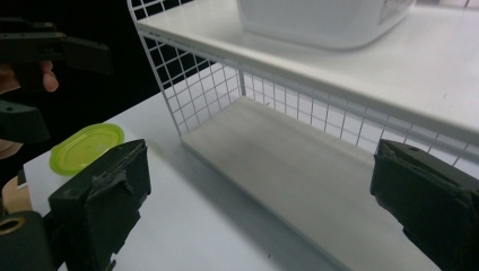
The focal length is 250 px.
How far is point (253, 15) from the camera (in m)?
0.192
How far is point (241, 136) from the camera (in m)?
0.391
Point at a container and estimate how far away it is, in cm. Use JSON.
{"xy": [328, 19], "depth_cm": 14.9}
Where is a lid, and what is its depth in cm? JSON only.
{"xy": [87, 148], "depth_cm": 36.5}
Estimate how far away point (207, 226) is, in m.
0.303
